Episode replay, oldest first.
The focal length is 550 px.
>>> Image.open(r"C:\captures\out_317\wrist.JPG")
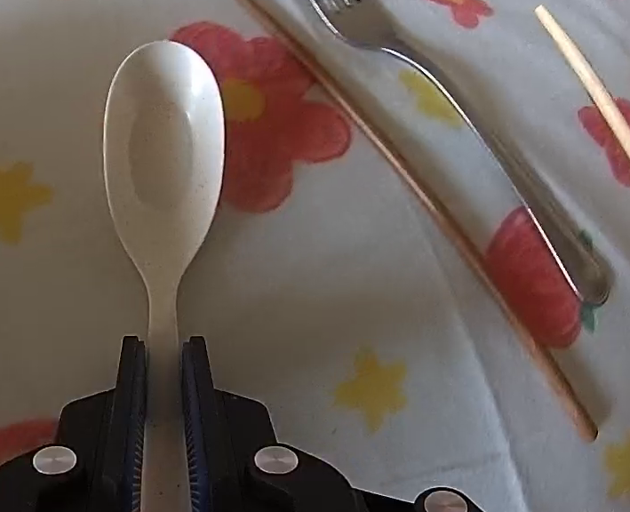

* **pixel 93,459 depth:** 8 centimetres
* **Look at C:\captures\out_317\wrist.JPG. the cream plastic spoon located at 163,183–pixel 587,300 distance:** 15 centimetres
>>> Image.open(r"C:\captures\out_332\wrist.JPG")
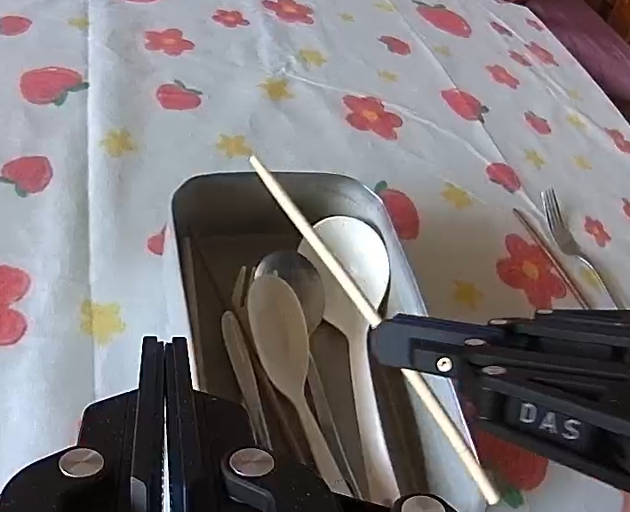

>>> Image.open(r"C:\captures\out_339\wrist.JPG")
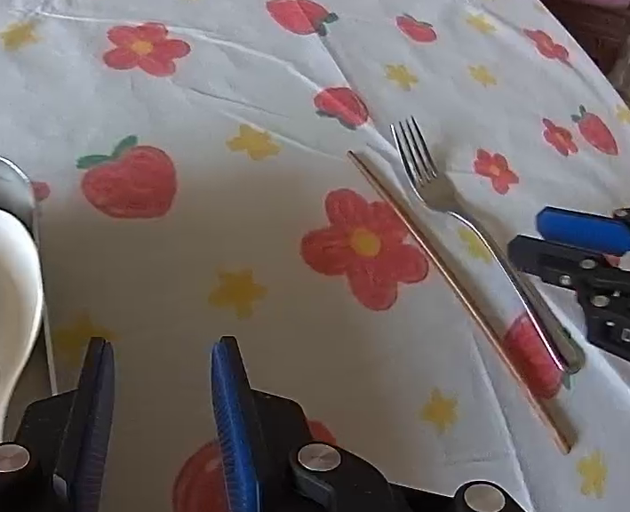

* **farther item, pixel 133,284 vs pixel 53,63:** Pixel 53,63
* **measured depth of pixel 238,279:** 26 centimetres
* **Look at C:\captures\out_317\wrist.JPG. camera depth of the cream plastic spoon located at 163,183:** 14 centimetres
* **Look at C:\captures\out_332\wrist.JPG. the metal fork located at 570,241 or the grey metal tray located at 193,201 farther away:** The metal fork
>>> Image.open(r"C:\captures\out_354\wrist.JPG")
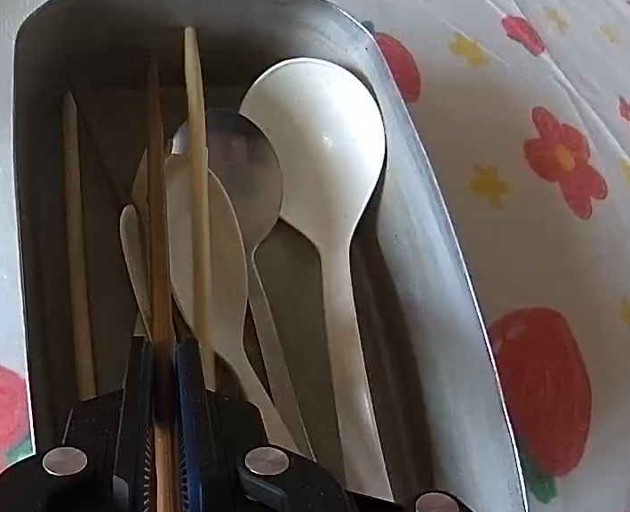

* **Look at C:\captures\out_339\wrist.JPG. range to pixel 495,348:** 28 centimetres
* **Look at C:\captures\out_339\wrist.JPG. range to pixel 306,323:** 26 centimetres
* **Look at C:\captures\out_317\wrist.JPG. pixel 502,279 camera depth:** 17 centimetres
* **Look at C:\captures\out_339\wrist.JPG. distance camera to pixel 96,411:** 9 centimetres
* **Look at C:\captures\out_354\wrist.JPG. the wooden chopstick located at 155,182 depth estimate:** 17 centimetres
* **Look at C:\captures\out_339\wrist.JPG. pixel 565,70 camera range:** 47 centimetres
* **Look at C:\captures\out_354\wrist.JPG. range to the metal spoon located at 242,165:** 19 centimetres
